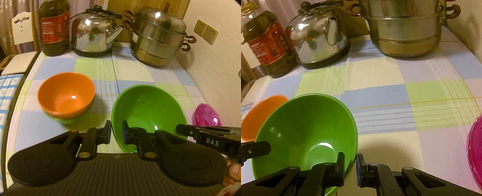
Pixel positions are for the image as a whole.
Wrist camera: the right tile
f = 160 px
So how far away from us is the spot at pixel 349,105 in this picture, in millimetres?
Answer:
Approximately 419 mm.
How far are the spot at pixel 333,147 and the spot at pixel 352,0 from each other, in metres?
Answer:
Approximately 0.509 m.
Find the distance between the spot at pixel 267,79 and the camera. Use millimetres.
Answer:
Approximately 647 mm.
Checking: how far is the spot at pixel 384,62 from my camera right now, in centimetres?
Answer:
Approximately 51.7 cm.
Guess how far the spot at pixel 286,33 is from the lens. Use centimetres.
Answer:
Approximately 53.3 cm.
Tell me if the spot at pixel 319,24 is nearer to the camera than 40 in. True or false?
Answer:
True.
